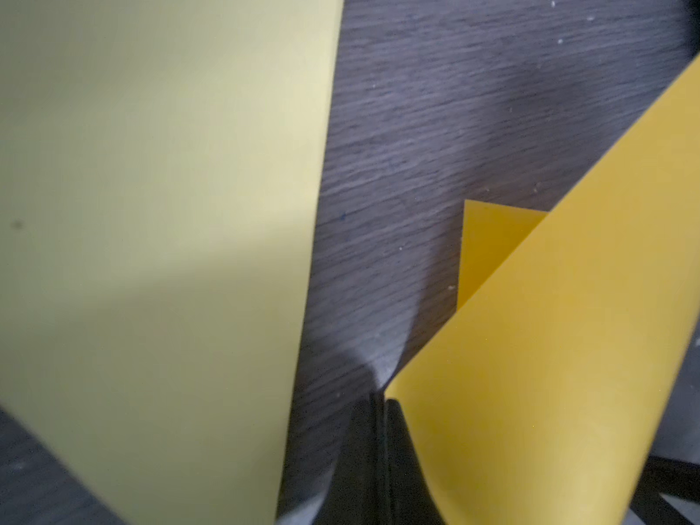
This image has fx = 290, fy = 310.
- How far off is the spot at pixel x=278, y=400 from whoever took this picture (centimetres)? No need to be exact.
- 9 centimetres.
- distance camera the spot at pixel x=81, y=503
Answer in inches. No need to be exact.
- 3 inches.
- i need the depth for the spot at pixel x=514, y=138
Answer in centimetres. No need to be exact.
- 11 centimetres.
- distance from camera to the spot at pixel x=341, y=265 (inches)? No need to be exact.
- 4 inches.
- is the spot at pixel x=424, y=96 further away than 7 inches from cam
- No.
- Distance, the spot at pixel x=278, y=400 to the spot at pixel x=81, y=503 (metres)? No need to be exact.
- 0.05 metres.
